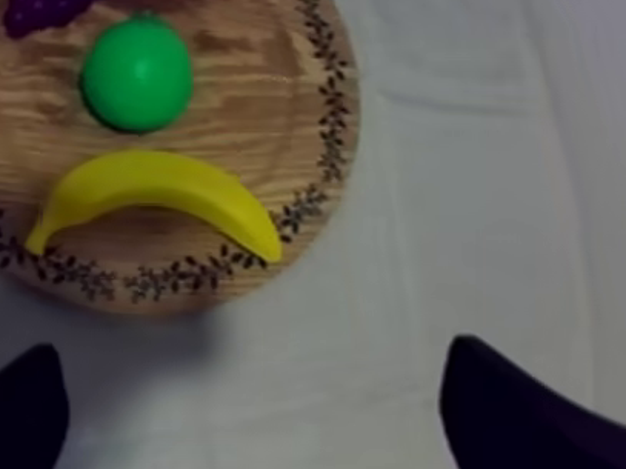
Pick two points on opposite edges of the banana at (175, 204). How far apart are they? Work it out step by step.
Real size ≈ 12.2 cm
Opposite edges: (48, 200), (263, 208)
Size in the image = √((263 - 48)² + (208 - 200)²) = 215 px
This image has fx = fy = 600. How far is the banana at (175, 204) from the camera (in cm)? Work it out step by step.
Depth = focal length × real size / size in the image = 600 × 12.2 / 215 = 34.0 cm
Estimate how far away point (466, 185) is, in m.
0.47
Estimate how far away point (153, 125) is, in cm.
32.2
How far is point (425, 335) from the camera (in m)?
0.43
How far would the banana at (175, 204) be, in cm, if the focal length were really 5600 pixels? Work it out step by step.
Depth = focal length × real size / size in the image = 5600 × 12.2 / 215 = 317.8 cm
